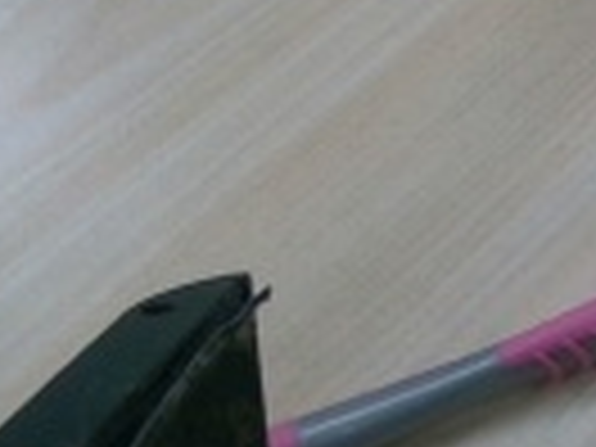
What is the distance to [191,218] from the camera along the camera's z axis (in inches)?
7.60

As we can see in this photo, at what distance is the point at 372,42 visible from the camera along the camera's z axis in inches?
7.98

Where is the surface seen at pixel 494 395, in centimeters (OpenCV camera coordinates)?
(3.0, 2.6, 14.7)

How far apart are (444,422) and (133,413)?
0.268 feet

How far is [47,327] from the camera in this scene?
0.625 feet

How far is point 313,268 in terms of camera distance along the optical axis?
177mm

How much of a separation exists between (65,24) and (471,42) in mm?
95

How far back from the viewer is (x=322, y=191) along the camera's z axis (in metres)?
0.19

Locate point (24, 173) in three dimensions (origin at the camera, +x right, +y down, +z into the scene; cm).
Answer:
(-5.2, -1.0, 21.4)

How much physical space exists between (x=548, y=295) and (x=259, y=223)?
57 millimetres

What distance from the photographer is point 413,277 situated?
6.63 inches

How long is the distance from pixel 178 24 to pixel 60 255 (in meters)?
0.06

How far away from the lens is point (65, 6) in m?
0.24

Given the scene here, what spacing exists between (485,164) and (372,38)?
1.68 inches

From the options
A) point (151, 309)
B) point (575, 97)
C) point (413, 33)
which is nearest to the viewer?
point (151, 309)

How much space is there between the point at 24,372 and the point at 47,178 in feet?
0.14

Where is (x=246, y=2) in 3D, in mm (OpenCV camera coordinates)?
(-10, -48, 222)

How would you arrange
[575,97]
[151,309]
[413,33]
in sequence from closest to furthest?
[151,309] → [575,97] → [413,33]

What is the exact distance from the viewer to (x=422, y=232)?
173 mm

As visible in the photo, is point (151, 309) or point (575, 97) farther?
point (575, 97)

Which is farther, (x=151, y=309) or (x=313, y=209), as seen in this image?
(x=313, y=209)

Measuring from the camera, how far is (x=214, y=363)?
0.09m
